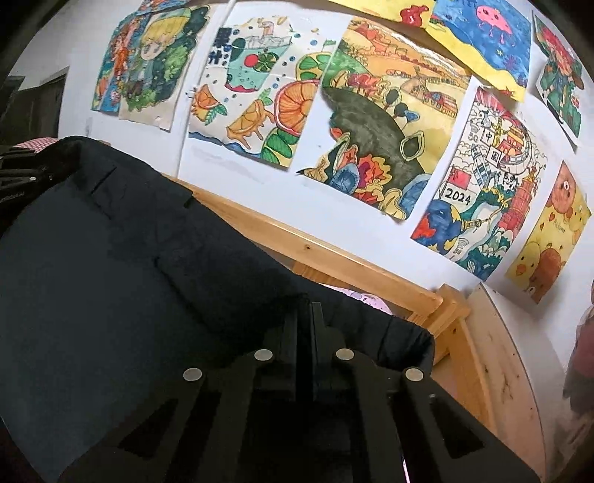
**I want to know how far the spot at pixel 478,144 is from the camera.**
Around 11.8 inches.

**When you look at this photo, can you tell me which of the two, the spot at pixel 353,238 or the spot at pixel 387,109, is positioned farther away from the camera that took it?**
The spot at pixel 353,238.

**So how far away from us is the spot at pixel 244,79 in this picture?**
Around 13.7 inches.

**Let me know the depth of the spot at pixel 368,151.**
Around 14.5 inches.

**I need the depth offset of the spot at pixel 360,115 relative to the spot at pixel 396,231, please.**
Around -3.3 inches.

